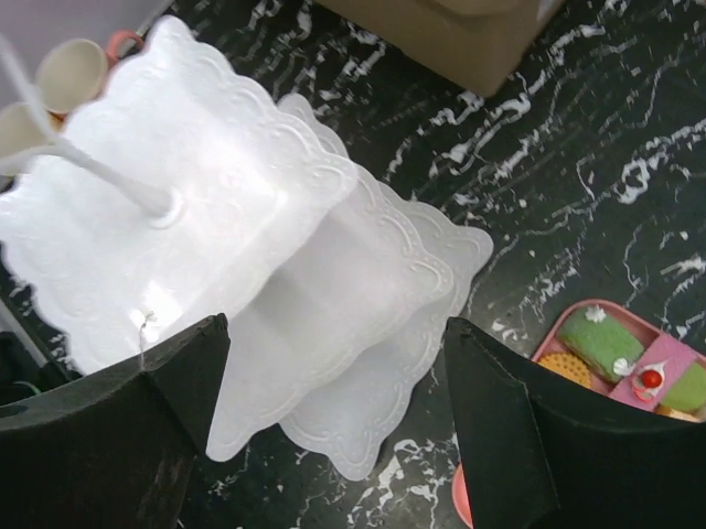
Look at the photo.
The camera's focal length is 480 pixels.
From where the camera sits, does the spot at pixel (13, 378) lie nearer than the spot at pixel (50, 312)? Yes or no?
No.

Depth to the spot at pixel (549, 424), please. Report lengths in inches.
About 2.7 inches.

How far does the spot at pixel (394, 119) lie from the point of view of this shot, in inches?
About 19.5 inches.

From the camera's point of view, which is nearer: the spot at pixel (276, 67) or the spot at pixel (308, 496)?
The spot at pixel (308, 496).

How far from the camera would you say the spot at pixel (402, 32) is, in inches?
About 18.0 inches.

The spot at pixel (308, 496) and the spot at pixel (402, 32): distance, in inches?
About 17.5 inches.

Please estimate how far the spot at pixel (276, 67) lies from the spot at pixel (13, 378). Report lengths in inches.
About 18.1 inches.

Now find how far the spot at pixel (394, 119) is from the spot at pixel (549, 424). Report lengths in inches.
About 18.1 inches.

